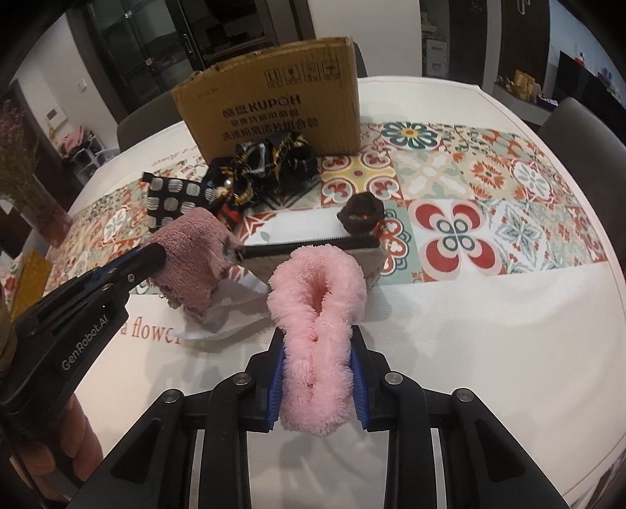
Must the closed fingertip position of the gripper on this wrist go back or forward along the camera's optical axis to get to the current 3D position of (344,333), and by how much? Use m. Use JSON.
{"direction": "back", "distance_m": 0.031}

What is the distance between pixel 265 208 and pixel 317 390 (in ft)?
0.742

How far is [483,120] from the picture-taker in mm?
321

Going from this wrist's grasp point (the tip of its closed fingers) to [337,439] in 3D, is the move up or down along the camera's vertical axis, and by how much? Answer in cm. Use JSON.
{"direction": "down", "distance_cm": 8.9}

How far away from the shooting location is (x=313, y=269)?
118 millimetres

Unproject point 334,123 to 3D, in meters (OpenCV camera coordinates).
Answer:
(0.021, -0.173, 0.247)

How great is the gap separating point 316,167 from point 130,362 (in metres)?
0.311

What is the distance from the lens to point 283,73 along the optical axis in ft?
0.632

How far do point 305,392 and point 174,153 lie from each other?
1.841 feet

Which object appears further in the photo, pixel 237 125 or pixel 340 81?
pixel 237 125

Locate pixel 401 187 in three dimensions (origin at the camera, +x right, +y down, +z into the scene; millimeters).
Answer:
(96, -93, 252)

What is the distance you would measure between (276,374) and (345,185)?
233mm

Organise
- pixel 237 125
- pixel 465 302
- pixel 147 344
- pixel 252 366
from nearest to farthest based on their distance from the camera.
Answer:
pixel 252 366
pixel 465 302
pixel 147 344
pixel 237 125

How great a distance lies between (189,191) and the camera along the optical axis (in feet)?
0.831

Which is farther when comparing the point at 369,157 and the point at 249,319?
the point at 369,157

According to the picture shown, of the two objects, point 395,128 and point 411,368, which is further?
point 395,128

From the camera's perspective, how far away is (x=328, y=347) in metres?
0.094

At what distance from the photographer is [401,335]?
17.7 centimetres

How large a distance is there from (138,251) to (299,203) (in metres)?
0.181

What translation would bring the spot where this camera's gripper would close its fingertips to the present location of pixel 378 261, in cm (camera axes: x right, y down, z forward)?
(3.6, -4.2, 1.4)

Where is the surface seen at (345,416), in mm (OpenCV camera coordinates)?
(11, 57, 82)

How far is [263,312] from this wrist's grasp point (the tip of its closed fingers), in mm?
88

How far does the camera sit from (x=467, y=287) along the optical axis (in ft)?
0.602

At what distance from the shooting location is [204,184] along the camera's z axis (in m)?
0.272

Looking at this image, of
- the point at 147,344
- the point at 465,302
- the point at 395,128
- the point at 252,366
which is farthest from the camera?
the point at 395,128

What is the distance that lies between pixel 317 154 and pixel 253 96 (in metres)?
0.115

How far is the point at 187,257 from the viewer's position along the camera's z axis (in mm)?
152
